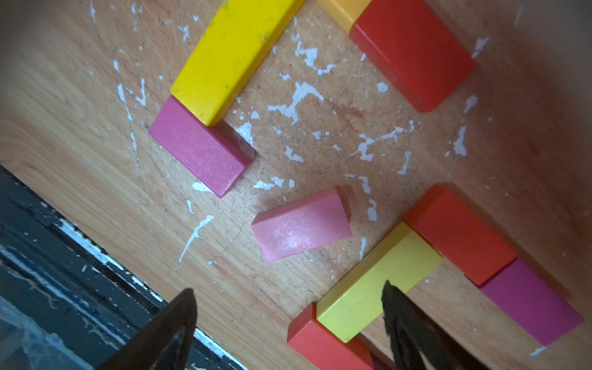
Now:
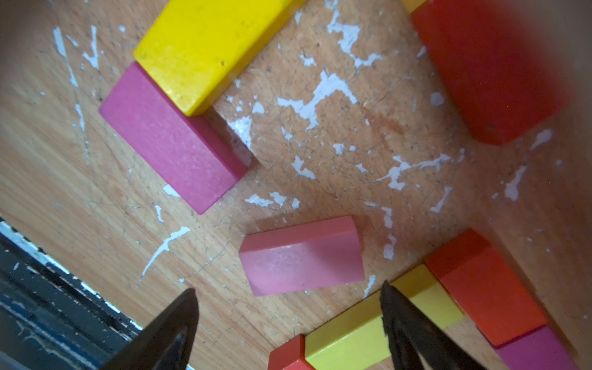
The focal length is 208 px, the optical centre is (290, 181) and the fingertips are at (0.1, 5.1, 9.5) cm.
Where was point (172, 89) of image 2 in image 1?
[196, 109]
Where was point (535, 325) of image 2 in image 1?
[509, 260]
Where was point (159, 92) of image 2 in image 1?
[187, 112]
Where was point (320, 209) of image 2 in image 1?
[310, 185]
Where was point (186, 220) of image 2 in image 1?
[210, 209]
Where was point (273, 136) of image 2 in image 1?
[268, 133]
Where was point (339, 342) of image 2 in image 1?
[343, 297]
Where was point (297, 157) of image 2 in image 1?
[287, 146]
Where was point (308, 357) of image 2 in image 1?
[319, 317]
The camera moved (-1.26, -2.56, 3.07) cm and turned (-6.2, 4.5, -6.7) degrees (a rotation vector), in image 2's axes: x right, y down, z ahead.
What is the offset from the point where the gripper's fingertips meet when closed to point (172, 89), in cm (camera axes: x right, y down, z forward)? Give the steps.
Match in image 1: (196, 109)
Lens distortion: small
Without the rotation = (196, 109) rotated by (6.2, -4.5, 6.7) degrees = (182, 67)
Parallax in y = 67 - 89 = -22 px
Pixels from centre = 67 - 181 = -114 px
Depth = (focal length · move down - pixels from centre · move ahead) / parallax = (208 · (-2.56) - (-114) · 3.07) / (-22) = (-532.48 - (-349.98)) / (-22) = -182.5 / (-22) = 8.3 cm
Right of the camera ≈ -4.7 cm
Down from the camera ≈ -3.4 cm
From the fingertips = (right, down, depth) - fingertips = (-4.7, -3.4, 8.3) - (0.1, 5.1, 9.5) = (-4.8, -8.5, -1.2) cm
Would closing now pinch that exact spot? no
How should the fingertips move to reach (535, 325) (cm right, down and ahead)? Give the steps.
Match in image 1: (509, 260)
Lens distortion: small
Without the rotation = (509, 260) rotated by (6.2, -4.5, 6.7) degrees = (462, 252)
Parallax in x = 462 - 535 = -73 px
Pixels from centre = 462 - 290 = 172 px
Depth = (focal length · move right - pixels from centre · move ahead) / parallax = (208 · (-1.26) - 172 · 3.07) / (-73) = (-262.08 - 528.04) / (-73) = -790.12 / (-73) = 10.8 cm
Right of the camera ≈ 12.8 cm
Down from the camera ≈ 7.0 cm
From the fingertips = (right, down, depth) - fingertips = (12.8, 7.0, 10.8) - (0.1, 5.1, 9.5) = (12.7, 1.9, 1.3) cm
Would closing now pinch that exact spot? no
